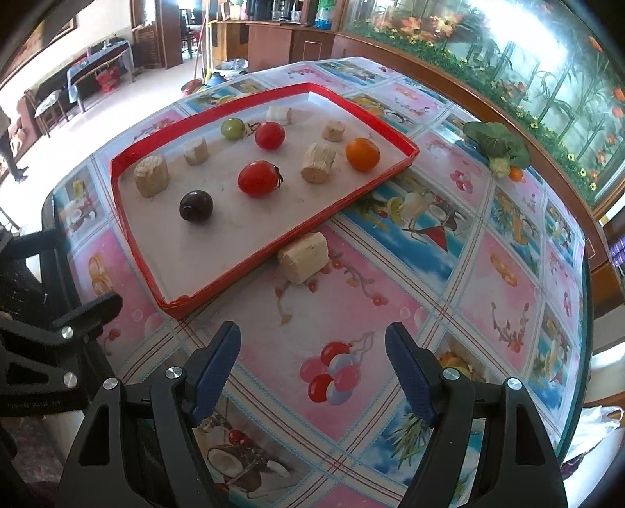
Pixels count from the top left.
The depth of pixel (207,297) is 14 cm.
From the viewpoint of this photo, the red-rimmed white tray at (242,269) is 15 cm away.
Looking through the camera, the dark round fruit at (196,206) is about 17 cm away.
